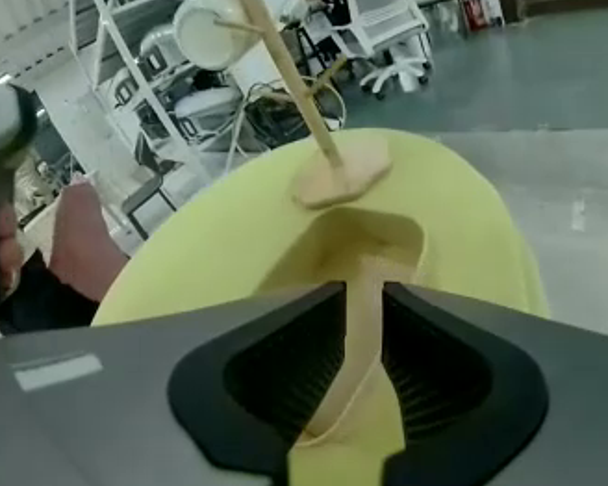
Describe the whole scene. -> A gripper with black jaws is reaching over a surface with a yellow-green covering, where there is a beige, open container and a wooden stand with a white cup hanging on it. Behind it is a cluttered indoor workspace with chairs, metal framing, cables and a grey-green floor. Part of a person or their clothing shows at the left edge.
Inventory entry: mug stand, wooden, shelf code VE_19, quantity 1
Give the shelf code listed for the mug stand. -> The shelf code listed for the mug stand is VE_19.
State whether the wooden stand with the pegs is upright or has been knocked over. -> The wooden stand is upright on its base.
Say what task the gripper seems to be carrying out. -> The gripper seems to be grasping or moving the beige container on the yellow-green surface.
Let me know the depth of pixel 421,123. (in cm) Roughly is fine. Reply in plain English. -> The depth of pixel 421,123 is 116 cm.
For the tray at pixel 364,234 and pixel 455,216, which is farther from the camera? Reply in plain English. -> Of the tray at pixel 364,234 and pixel 455,216, the one farther from the camera is the tray at pixel 364,234.
